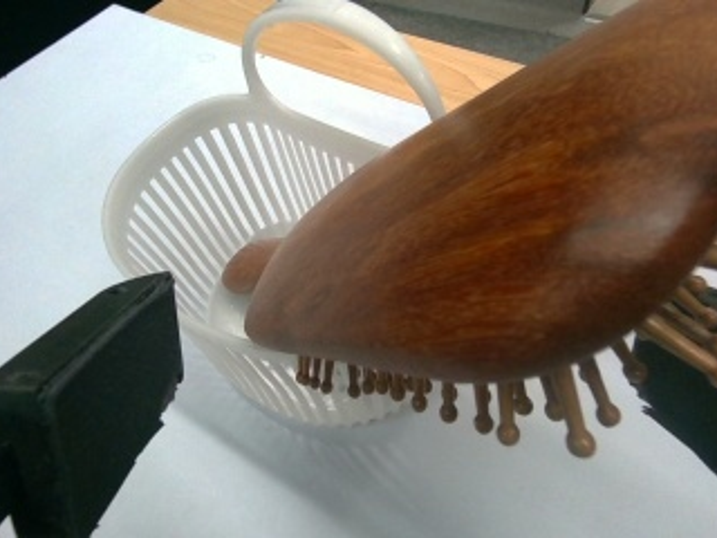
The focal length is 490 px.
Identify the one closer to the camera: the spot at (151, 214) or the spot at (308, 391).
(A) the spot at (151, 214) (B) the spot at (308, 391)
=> B
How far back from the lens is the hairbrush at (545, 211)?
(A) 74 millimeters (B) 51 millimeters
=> B
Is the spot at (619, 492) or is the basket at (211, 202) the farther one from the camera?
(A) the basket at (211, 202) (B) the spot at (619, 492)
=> A
